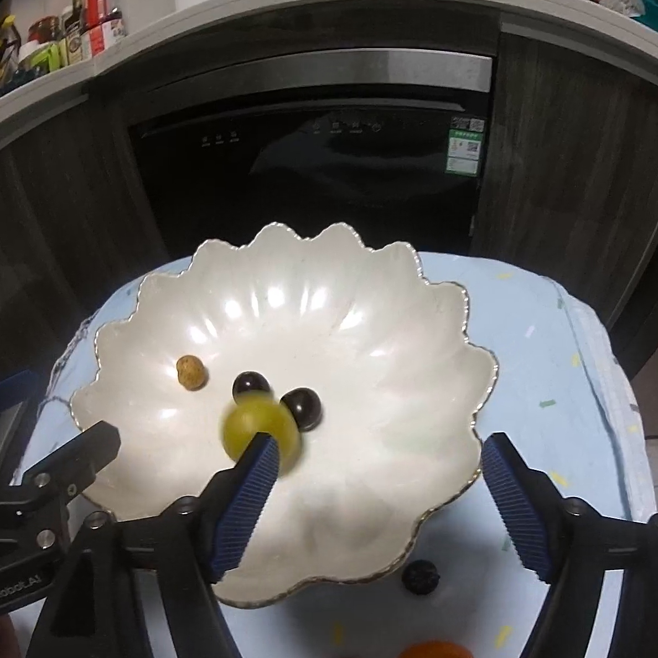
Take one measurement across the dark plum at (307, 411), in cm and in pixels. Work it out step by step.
Real size ~ 2.9 cm
Edges: (293, 389), (317, 426)
Size in pixels = sqrt((317 - 293)**2 + (426 - 389)**2) = 44 px
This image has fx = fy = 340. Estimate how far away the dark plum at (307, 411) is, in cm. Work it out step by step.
Depth = focal length * real size / size in pixels = 340 * 2.9 / 44 = 22.4 cm
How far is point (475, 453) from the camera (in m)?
0.15
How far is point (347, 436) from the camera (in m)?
0.22
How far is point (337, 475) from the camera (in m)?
0.20
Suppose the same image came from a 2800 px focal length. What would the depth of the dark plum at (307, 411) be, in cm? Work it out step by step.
Depth = focal length * real size / size in pixels = 2800 * 2.9 / 44 = 184.5 cm
